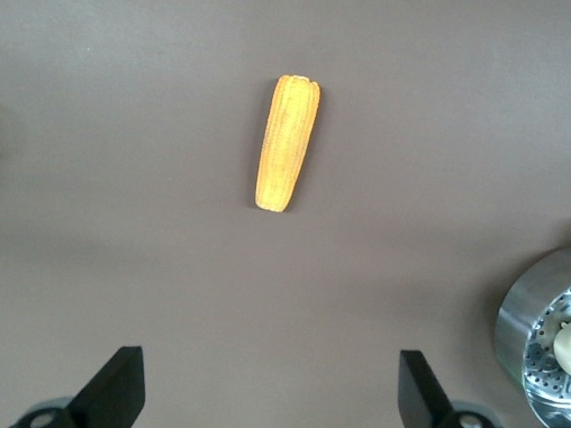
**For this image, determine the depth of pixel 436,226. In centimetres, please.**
53.7

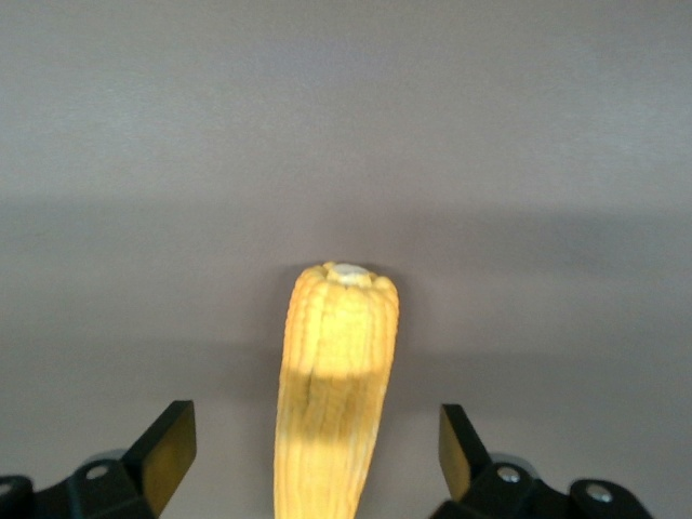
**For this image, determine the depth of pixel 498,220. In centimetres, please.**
20.3

